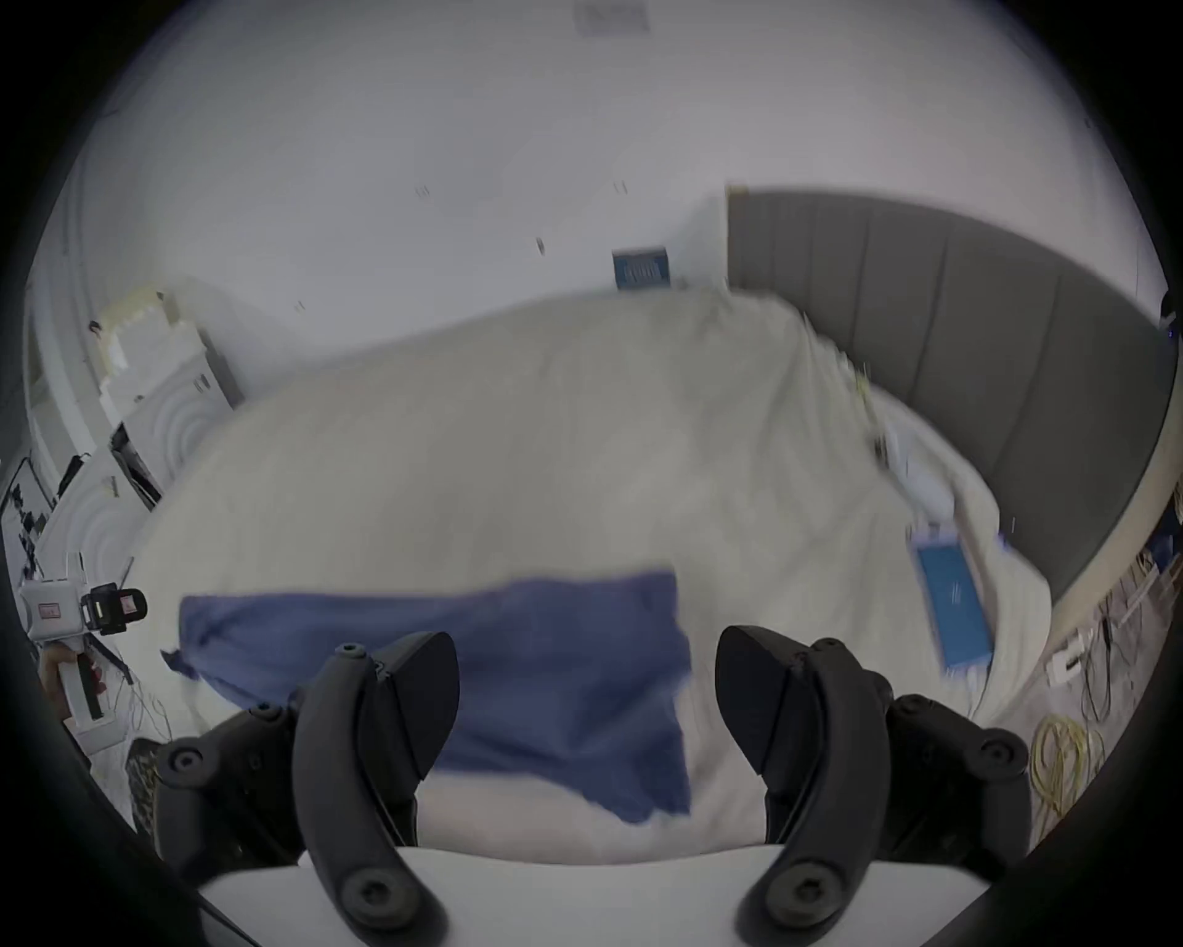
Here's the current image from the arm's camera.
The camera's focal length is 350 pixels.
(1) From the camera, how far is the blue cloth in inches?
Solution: Approximately 8.7 in.
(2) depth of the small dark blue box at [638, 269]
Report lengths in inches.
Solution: Approximately 40.2 in.
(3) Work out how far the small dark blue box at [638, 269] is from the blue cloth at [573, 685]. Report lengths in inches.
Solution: Approximately 45.8 in.
